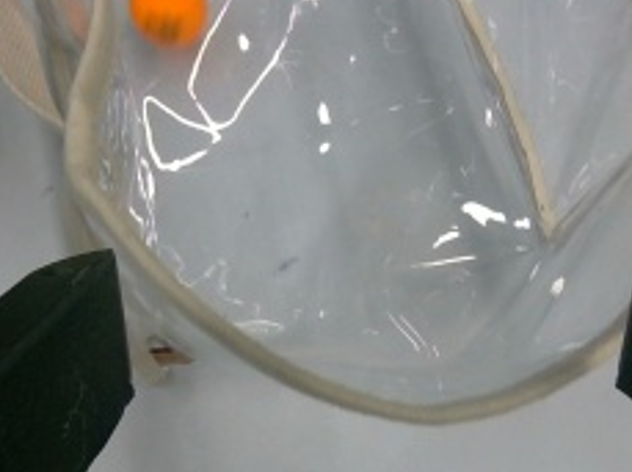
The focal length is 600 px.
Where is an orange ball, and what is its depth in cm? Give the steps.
Pixel: (169, 1)
Opposite edges: (131, 5), (205, 5)
Apparent span = 205 - 131 = 74 px
True span ≈ 4.0 cm
Depth = focal length · true span / apparent span = 600 · 4.0 / 74 = 32.4 cm
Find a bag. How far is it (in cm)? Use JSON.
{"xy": [379, 178], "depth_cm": 33.8}
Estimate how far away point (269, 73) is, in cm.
34.9
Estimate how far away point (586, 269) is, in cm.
33.3
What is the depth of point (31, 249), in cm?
33.0
